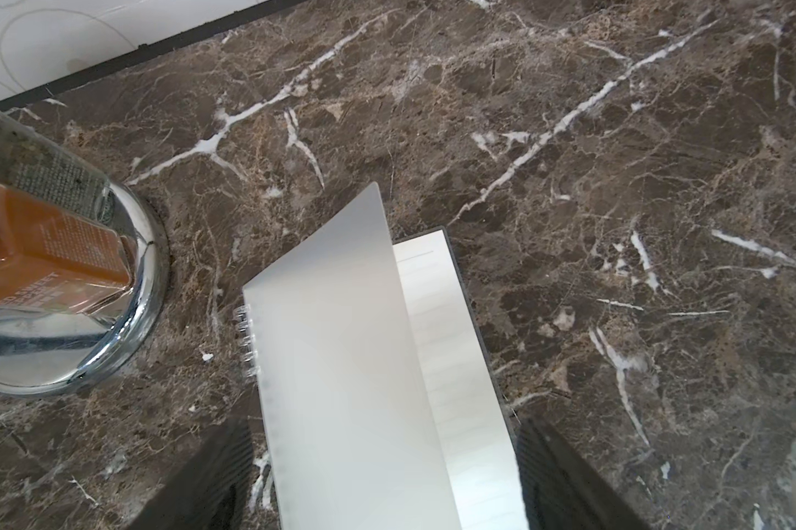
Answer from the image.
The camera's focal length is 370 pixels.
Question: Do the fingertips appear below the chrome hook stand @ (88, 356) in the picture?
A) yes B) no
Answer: A

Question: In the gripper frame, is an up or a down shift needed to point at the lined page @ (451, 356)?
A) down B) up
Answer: A

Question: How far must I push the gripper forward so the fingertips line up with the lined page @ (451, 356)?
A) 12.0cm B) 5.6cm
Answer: A

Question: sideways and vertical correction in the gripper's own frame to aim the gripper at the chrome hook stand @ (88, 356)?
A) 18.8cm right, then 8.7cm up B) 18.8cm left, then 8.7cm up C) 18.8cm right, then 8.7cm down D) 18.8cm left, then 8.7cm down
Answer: D

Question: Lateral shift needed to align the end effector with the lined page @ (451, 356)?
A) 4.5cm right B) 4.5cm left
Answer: A

